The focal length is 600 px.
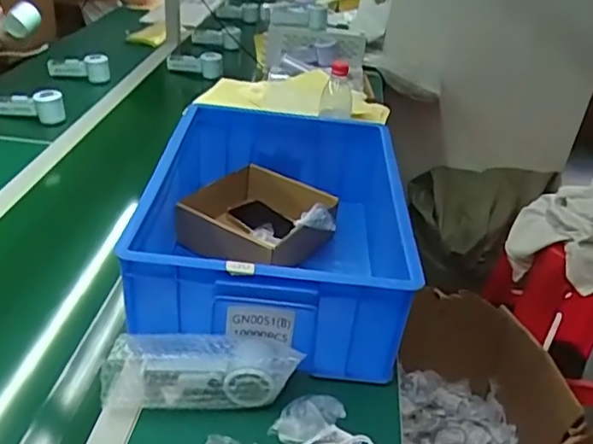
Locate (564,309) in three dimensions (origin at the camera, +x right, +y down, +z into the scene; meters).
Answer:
(0.759, 0.248, 1.690)

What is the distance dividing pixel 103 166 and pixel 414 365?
3.221ft

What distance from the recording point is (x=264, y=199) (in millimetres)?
1044

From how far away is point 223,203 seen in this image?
3.396 ft

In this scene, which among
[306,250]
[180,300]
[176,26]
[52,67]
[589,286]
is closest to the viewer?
[180,300]

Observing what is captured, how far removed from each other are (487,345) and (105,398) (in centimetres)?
109.9

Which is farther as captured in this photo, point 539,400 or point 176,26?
point 176,26

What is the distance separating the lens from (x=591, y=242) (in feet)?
4.454

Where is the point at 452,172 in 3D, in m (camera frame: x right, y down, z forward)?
(0.526, -0.166, 2.013)

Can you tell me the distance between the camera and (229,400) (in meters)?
0.680

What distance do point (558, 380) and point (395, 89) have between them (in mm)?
901

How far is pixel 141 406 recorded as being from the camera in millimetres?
665

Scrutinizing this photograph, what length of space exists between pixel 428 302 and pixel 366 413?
84.0 cm

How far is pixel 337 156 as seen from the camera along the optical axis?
1045 mm

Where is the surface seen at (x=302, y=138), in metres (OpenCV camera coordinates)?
(0.010, -0.144, 1.034)

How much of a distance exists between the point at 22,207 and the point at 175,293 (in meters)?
0.846

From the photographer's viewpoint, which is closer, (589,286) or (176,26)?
(589,286)

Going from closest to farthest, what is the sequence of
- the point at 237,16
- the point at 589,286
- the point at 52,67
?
1. the point at 589,286
2. the point at 52,67
3. the point at 237,16

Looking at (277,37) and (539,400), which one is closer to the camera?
(539,400)

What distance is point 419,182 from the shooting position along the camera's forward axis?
6.195 feet

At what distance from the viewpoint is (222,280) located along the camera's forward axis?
2.142 feet

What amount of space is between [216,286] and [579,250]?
1.030m

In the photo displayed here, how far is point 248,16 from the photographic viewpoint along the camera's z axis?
2.134 metres
